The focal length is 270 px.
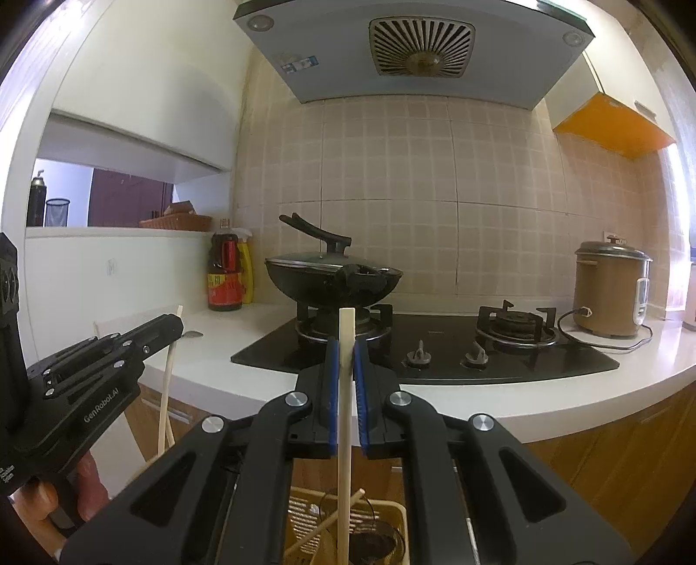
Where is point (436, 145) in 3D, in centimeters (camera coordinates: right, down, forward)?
(30.0, -45.6, 77.0)

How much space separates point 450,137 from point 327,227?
52.6 centimetres

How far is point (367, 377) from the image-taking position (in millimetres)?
93

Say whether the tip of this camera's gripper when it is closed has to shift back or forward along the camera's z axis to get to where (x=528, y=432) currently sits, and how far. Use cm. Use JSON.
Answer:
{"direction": "forward", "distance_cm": 11.3}

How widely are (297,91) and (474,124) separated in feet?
2.04

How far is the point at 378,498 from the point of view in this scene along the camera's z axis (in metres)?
0.30

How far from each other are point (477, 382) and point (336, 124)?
2.905 feet

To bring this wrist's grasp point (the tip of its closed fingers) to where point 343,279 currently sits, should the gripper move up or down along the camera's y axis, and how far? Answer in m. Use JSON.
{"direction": "up", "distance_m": 0.042}

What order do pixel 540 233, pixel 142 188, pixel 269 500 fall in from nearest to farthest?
1. pixel 269 500
2. pixel 540 233
3. pixel 142 188

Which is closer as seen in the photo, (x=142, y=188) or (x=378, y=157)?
(x=378, y=157)

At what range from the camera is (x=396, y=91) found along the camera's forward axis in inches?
29.77

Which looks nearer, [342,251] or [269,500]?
[269,500]

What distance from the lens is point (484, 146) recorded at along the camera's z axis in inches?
28.98

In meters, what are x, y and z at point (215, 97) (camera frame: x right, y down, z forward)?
(-0.468, -0.663, 0.703)

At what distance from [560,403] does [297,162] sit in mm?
970

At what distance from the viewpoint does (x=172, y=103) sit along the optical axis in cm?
52.7

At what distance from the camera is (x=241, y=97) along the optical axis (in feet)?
2.80

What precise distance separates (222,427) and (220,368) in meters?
0.37

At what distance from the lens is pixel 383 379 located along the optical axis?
9.3 centimetres

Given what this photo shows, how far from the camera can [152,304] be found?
57.4 cm

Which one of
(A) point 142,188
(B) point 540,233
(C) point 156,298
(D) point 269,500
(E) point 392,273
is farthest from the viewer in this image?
(A) point 142,188

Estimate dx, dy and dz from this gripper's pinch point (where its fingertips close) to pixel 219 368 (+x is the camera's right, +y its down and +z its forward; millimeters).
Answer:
(-205, 102, 253)

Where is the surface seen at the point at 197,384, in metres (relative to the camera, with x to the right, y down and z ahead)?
(-0.218, 0.148, 0.328)

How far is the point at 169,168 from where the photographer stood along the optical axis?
2.419 feet

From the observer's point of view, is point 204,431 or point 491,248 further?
point 491,248

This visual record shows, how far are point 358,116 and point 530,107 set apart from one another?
0.66 m

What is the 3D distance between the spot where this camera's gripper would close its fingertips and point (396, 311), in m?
0.74
